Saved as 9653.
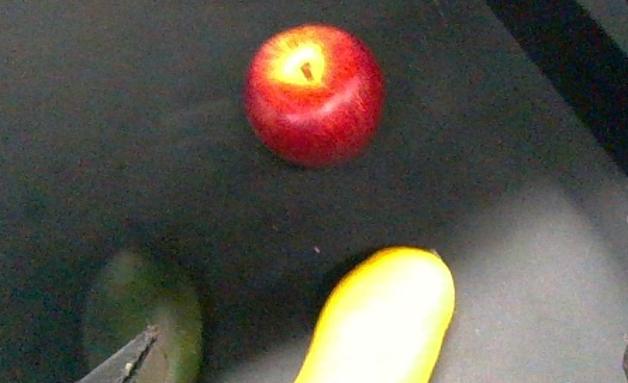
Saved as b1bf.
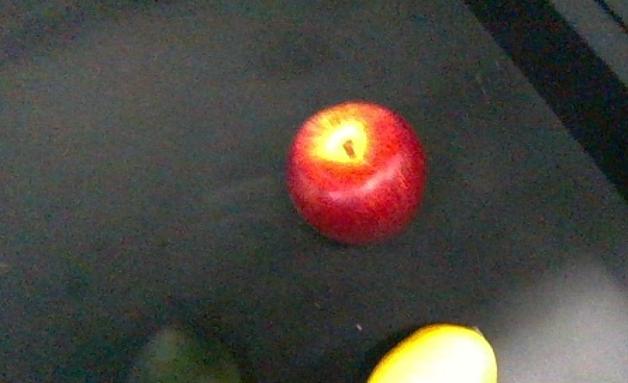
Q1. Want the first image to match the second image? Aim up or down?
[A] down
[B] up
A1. B

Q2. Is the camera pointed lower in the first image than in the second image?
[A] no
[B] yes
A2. B

